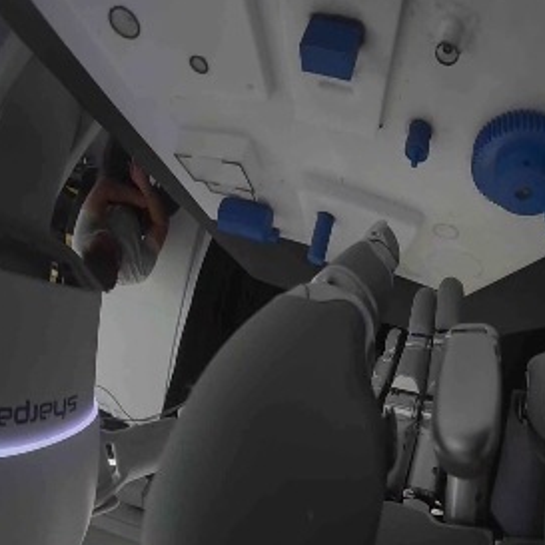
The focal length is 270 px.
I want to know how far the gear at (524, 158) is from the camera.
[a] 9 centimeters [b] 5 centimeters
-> a
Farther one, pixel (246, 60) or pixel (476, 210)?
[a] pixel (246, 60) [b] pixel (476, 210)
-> b
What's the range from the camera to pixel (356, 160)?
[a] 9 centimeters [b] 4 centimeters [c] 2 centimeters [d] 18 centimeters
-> d
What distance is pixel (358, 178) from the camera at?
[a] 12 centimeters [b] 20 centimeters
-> b
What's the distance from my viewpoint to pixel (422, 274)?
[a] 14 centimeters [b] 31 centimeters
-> b
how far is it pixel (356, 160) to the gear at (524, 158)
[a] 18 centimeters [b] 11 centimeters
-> b
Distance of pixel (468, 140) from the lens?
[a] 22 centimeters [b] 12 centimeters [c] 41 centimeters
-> b
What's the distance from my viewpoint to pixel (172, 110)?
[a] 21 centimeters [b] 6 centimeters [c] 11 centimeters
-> a
